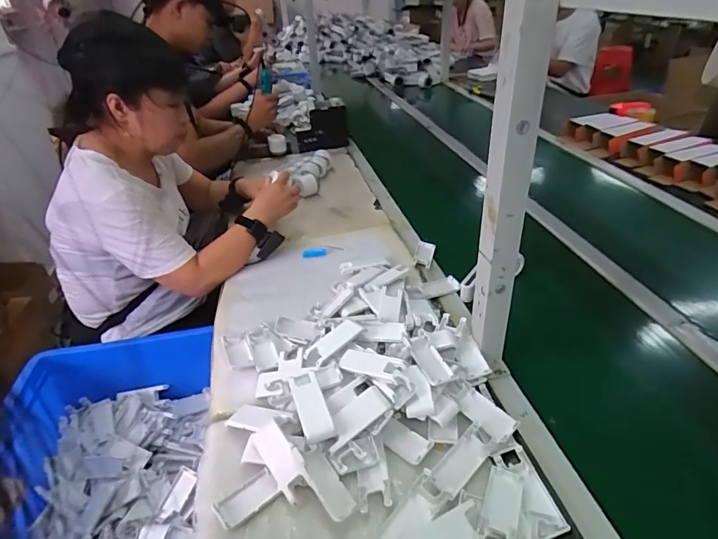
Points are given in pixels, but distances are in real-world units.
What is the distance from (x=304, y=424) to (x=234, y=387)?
0.530 feet

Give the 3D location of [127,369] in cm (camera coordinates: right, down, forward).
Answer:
(-47.2, 20.5, 91.3)

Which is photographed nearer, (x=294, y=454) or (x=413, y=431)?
(x=294, y=454)

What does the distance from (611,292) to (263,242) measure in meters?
0.716

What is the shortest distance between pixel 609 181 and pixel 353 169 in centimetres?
79.8

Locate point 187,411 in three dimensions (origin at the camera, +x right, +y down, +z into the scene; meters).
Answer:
(-0.346, 0.286, 0.904)

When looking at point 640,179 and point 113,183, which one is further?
point 640,179

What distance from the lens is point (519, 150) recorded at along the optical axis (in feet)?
1.742

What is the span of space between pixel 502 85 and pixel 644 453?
56.8 centimetres

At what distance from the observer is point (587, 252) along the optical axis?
0.977 meters

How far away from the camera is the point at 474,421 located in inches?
23.57

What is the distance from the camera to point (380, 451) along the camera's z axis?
0.574 metres

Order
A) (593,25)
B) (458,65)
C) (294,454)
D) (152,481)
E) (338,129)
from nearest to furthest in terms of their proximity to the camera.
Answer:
1. (294,454)
2. (152,481)
3. (338,129)
4. (593,25)
5. (458,65)

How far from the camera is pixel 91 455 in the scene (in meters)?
0.819

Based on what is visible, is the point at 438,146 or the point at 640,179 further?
the point at 438,146

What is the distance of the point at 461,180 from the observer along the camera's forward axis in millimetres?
1504

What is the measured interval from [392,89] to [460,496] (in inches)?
81.29

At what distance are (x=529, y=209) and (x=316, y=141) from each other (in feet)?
2.542

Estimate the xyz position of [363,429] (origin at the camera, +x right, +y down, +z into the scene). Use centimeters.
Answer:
(0.6, 20.6, 57.8)

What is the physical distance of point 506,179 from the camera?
55.8cm

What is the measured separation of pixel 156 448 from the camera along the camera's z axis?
84.5 centimetres

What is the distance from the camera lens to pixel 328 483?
0.532 meters

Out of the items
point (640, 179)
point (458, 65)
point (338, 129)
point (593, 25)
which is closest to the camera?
point (640, 179)
